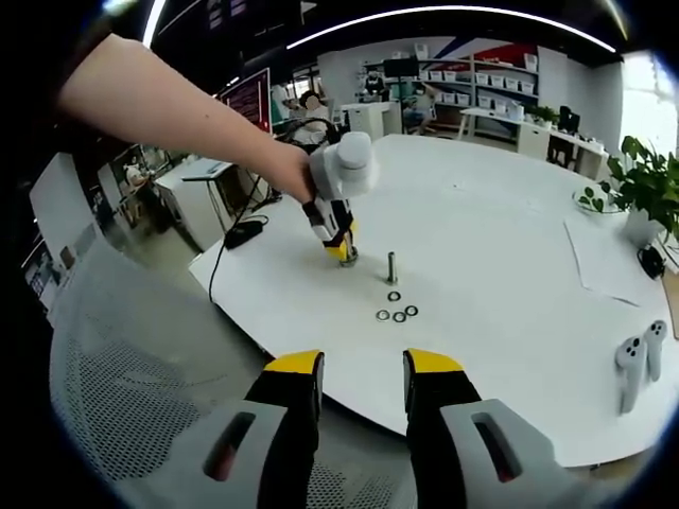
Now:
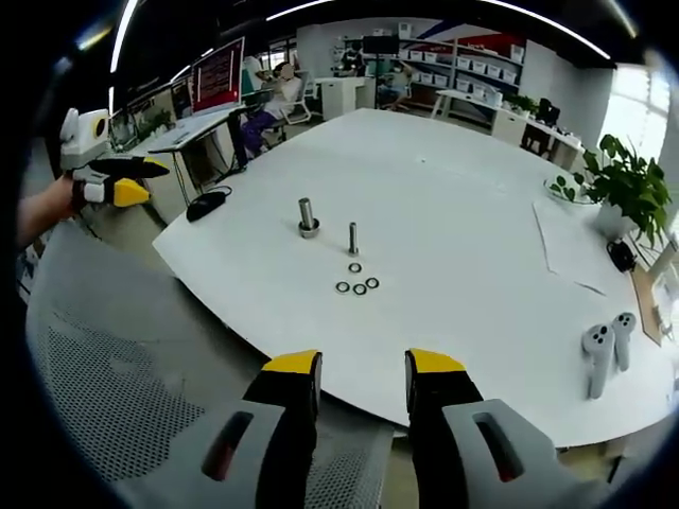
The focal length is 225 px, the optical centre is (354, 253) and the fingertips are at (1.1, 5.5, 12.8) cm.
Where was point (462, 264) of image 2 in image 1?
[497, 288]
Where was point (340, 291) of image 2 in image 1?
[380, 319]
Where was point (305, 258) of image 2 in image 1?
[344, 287]
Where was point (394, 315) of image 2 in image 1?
[432, 341]
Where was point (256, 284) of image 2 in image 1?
[296, 312]
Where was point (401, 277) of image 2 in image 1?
[438, 302]
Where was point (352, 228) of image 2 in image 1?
[391, 257]
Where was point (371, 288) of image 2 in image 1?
[411, 316]
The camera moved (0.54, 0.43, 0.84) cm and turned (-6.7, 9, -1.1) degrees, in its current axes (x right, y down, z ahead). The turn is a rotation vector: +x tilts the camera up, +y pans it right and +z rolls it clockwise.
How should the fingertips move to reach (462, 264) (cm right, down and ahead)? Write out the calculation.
Same point in image 1: (497, 288)
Lens distortion: too large to triangulate
Depth ≈ 32.9 cm
Right of the camera ≈ 17.0 cm
Down from the camera ≈ 1.7 cm
From the fingertips = (right, down, depth) − fingertips = (17.0, 1.7, 32.9) − (1.1, 5.5, 12.8) = (15.9, -3.8, 20.1) cm
Is that point where the fingertips would close? no
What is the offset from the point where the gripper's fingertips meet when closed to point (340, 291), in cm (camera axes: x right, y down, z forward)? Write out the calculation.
Same point in image 1: (380, 319)
Lens distortion: small
With the camera's turn undone = (380, 319) rotated by (6.7, -9, 1.1) degrees = (343, 291)
Parallax in x = 343 − 340 = 3 px, too small to triangulate
Depth ≈ 30.3 cm
Right of the camera = (x − centre x) × depth / focal length = (340 − 354) × 30.3 / 225 = -1.9 cm
Down from the camera = (y − centre y) × depth / focal length = (291 − 253) × 30.3 / 225 = 5.1 cm
From the fingertips = (right, down, depth) − fingertips = (-1.9, 5.1, 30.3) − (1.1, 5.5, 12.8) = (-3.0, -0.4, 17.5) cm
Is that point where the fingertips would close? no
